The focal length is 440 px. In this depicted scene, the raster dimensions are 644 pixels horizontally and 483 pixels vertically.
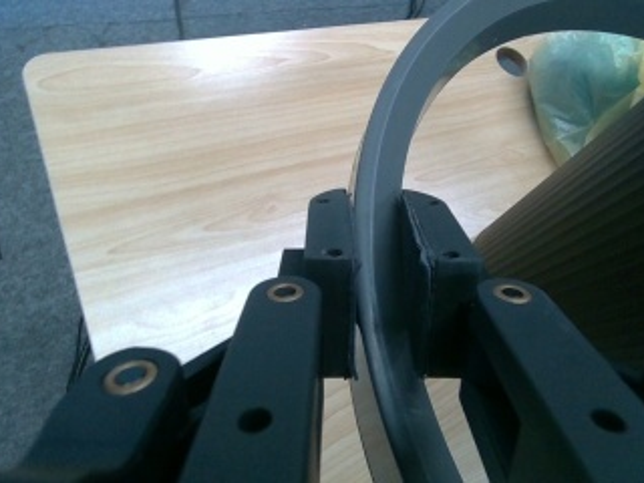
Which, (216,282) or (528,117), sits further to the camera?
(528,117)

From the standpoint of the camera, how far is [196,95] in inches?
16.96

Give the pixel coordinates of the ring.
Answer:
(379,202)

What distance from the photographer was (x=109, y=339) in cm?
33.3

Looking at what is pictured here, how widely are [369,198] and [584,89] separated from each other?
1.590ft

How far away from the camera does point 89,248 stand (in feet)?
1.16

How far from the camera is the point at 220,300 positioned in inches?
14.26

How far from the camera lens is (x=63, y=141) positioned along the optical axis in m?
0.38

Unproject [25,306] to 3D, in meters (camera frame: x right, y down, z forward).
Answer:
(-0.587, 0.130, 0.899)

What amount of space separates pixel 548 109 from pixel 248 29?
104.9 cm

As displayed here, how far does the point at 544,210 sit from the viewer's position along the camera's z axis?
32.3 centimetres

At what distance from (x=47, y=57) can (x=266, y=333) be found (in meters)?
0.46

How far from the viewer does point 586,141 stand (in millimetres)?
486

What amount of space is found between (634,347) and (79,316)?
95.5 centimetres

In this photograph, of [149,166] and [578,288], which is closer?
[578,288]

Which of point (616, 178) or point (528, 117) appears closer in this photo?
point (616, 178)

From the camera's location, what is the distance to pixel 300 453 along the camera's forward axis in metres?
0.05

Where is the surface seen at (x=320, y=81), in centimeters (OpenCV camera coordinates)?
(0.0, -17.4, 47.5)
